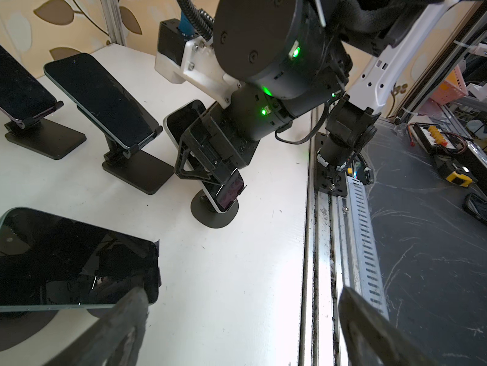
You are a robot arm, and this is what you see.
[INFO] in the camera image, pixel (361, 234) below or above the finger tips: above
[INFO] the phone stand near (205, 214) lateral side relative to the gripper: left
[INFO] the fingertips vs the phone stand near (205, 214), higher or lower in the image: lower
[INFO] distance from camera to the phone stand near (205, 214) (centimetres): 36
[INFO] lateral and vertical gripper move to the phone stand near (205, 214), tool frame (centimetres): left: 7; down: 12
